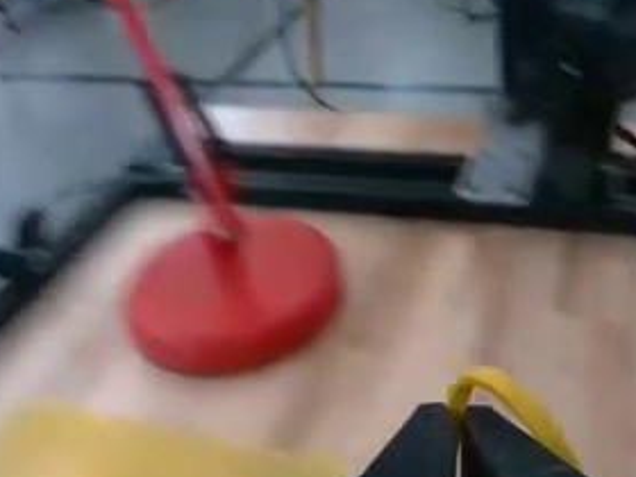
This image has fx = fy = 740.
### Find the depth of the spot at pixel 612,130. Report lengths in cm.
49.7 centimetres

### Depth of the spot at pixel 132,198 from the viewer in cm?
65.1 centimetres

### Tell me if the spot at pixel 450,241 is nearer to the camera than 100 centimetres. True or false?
true

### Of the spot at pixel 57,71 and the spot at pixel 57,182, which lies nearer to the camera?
the spot at pixel 57,182

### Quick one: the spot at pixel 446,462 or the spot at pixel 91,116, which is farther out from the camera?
the spot at pixel 91,116

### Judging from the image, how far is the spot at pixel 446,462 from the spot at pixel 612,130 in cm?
46.7 centimetres

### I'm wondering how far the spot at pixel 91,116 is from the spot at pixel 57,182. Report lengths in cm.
54.1 centimetres

